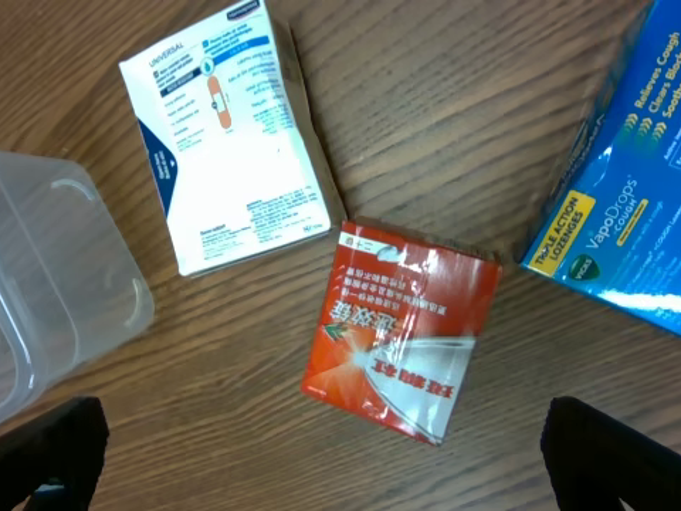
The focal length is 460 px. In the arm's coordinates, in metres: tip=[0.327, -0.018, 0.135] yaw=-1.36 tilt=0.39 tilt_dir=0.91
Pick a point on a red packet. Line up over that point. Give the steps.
Red packet: at (409, 297)
Spot straight below the gripper: (385, 299)
Offset right in the picture ≈ 0.011 m
Offset up in the picture ≈ 0.002 m
Picture right, in the arm's axes = (cos(yaw), sin(yaw)) = (cos(-1.36), sin(-1.36)) = (0.209, -0.978)
Picture up, in the arm's axes = (-sin(yaw), cos(yaw)) = (0.978, 0.209)
Move = offset right · picture right + offset up · picture up = 0.011 · (0.209, -0.978) + 0.002 · (0.978, 0.209) = (0.004, -0.010) m
New position = tip + move = (0.327, -0.018) + (0.004, -0.010) = (0.331, -0.028) m
Length of the move = √(0.004² + (-0.010)²) = 0.011 m
Already lined up (within 0.02 m)? 0.011 < 0.02, so yes
